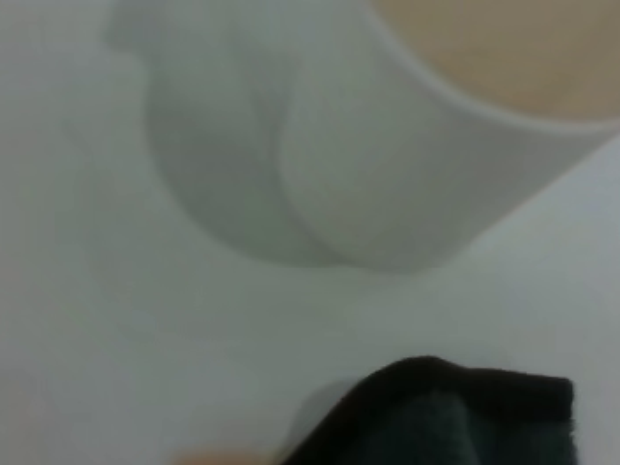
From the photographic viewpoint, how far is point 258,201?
242 millimetres

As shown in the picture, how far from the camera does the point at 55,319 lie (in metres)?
0.218

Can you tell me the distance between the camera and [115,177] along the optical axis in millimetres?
235

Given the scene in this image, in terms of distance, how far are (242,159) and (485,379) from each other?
7.3 centimetres

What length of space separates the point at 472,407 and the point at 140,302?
2.92 inches

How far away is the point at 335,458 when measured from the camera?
0.718ft

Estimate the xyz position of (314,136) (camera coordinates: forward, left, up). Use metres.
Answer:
(0.213, -0.001, 0.019)

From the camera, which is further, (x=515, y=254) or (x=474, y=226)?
(x=515, y=254)

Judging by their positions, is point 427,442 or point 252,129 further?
point 252,129

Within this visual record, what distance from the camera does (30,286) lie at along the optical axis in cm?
21.9

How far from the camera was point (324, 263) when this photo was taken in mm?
240

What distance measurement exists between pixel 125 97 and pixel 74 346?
6.1 cm

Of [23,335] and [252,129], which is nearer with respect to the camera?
[23,335]

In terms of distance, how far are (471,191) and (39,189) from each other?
9.4 centimetres

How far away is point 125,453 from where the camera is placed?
0.210m

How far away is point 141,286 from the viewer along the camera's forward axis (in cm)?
22.6

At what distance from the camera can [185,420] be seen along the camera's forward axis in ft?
0.710

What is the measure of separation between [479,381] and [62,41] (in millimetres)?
122

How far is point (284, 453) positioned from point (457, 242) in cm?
5.8

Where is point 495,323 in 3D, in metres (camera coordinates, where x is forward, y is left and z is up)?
(0.246, -0.042, -0.021)

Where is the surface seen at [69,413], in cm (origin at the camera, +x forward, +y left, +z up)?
(21.0, 4.8, -3.6)
